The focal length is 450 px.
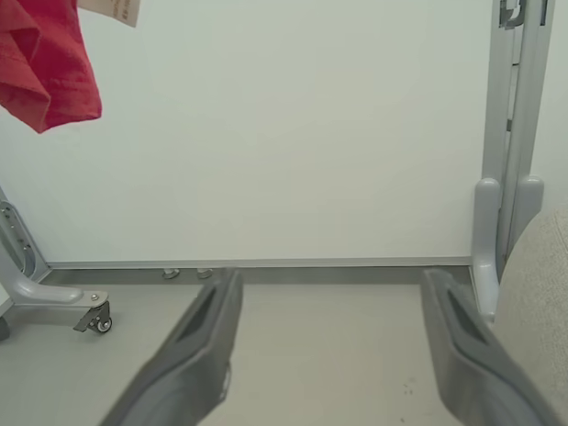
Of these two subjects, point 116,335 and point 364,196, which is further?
point 116,335

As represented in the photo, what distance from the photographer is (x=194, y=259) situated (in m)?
1.013

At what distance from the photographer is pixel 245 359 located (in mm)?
833

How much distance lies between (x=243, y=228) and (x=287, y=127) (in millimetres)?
234

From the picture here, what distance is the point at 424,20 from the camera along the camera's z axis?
692mm

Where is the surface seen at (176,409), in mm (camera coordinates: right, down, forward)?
(-18, 33, 74)

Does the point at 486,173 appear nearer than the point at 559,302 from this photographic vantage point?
No

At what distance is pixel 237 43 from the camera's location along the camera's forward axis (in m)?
0.775

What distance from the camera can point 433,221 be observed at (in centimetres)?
83.0

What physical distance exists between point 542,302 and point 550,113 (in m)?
0.421

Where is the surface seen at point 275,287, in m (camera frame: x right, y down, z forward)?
(-0.018, 0.169, 1.017)

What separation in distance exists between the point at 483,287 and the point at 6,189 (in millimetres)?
1025

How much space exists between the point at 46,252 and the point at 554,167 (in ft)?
3.627

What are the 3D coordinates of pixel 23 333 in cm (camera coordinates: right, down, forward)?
(-60.1, 27.7, 103.8)

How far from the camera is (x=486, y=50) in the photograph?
27.05 inches

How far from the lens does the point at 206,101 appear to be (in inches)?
32.84

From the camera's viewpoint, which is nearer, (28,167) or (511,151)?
(511,151)

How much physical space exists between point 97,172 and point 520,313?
835 millimetres

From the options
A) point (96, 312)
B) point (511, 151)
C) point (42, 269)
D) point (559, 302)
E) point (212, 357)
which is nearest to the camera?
point (212, 357)

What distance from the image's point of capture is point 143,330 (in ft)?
3.178

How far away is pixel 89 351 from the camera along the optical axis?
3.083 feet

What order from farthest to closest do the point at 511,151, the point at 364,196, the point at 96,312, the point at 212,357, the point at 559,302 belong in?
the point at 96,312, the point at 364,196, the point at 511,151, the point at 559,302, the point at 212,357

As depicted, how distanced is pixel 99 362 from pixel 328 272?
52.4cm
